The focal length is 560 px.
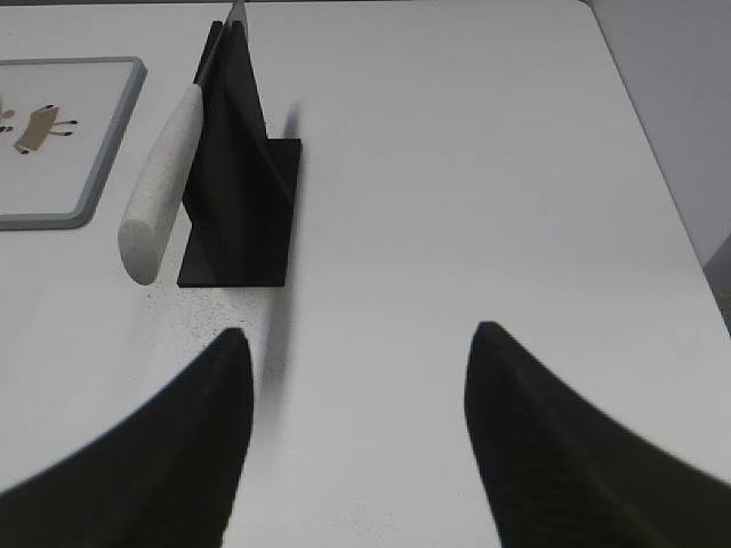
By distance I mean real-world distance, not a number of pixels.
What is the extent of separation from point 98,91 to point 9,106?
83mm

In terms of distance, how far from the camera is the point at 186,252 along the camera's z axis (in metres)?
0.427

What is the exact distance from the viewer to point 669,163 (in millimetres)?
465

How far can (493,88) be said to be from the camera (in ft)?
1.770

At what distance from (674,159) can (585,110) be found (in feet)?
0.304

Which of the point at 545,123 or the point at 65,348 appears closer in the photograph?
the point at 65,348

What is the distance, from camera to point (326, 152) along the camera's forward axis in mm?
496

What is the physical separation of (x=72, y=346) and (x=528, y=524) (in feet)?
1.243

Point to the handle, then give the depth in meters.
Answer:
[162,183], 0.274 meters

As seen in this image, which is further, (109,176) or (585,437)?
(109,176)

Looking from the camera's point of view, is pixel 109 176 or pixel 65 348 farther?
pixel 109 176

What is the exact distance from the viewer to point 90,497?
64 mm

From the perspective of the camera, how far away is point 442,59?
569mm

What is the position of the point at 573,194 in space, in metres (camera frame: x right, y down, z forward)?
(0.167, -0.047, 0.455)

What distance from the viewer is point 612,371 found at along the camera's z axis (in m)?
0.365

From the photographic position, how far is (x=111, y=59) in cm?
58.0

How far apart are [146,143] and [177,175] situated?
25.4 cm

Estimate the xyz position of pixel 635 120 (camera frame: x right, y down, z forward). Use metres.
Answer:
(0.240, -0.119, 0.506)
